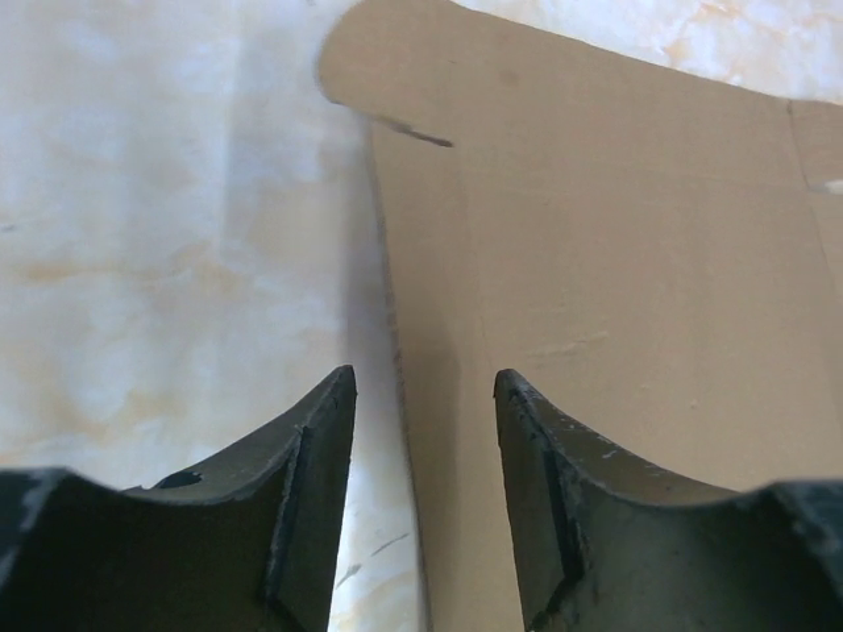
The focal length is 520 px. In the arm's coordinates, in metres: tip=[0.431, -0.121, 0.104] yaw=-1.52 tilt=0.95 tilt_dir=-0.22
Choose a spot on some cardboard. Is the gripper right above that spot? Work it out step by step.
Cardboard: at (613, 227)
Where the gripper would land: (366, 364)
Error right in the picture ≈ 0.134 m
Error up in the picture ≈ 0.070 m
Picture right, in the arm's axes = (cos(yaw), sin(yaw)) = (cos(-1.52), sin(-1.52)) = (0.051, -0.999)
Picture up, in the arm's axes = (-sin(yaw), cos(yaw)) = (0.999, 0.051)
Move = error right × picture right + error up × picture up = 0.134 × (0.051, -0.999) + 0.070 × (0.999, 0.051) = (0.077, -0.130) m
Target = tip + move = (0.431, -0.121) + (0.077, -0.130) = (0.508, -0.251) m
Length of the move = √(0.077² + (-0.130)²) = 0.151 m
Lined up (within 0.02 m)? 0.151 ≥ 0.02, so no
